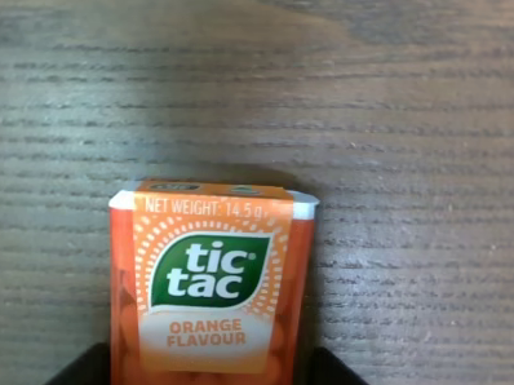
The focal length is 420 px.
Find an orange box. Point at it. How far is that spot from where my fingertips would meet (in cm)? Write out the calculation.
Where the fingertips would meet: at (202, 373), depth ≈ 9.6 cm
Orange box: at (208, 238), depth ≈ 7.3 cm
Ahead = object depth − fingertip depth = 7.3 − 9.6 = -2.3 cm
Right of the fingertips ≈ 0.1 cm
Down from the fingertips ≈ -3.2 cm
Total distance = √(ahead² + right² + down²) = √((-2.3)² + 0.1² + (-3.2)²) = 3.9 cm
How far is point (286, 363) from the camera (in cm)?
7.9
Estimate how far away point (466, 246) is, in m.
0.09
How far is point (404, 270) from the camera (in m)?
0.09
